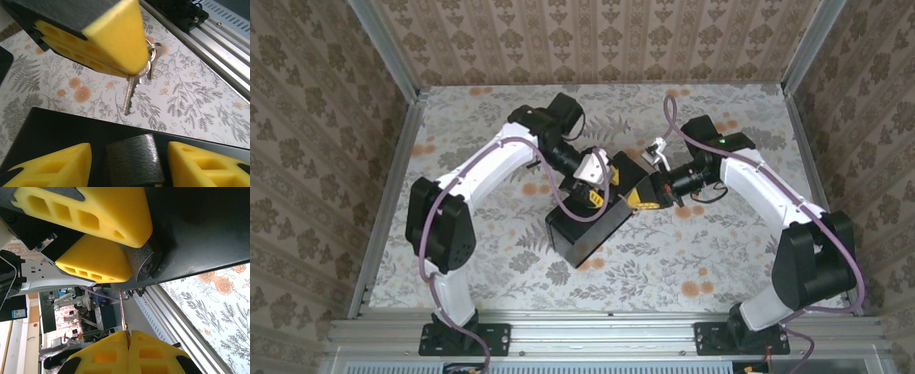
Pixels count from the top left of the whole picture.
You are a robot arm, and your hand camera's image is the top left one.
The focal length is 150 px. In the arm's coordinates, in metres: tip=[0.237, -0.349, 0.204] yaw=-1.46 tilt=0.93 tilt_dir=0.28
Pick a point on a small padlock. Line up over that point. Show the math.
Small padlock: at (134, 161)
Spot straight below the gripper: (129, 149)
Gap right in the image ≈ 0.005 m
Gap up in the image ≈ -0.008 m
Image right, in the arm's axes = (cos(yaw), sin(yaw)) = (cos(-1.46), sin(-1.46)) = (0.111, -0.994)
Image up, in the arm's axes = (-sin(yaw), cos(yaw)) = (0.994, 0.111)
Move = gap right × image right + gap up × image up = 0.005 × (0.111, -0.994) + (-0.008) × (0.994, 0.111) = (-0.007, -0.006) m
Goal = tip + move = (0.237, -0.349) + (-0.007, -0.006) = (0.230, -0.355) m
Length of the move = √((-0.007)² + (-0.006)²) = 0.009 m
Lined up already (within 0.02 m)? 0.009 < 0.02, so yes
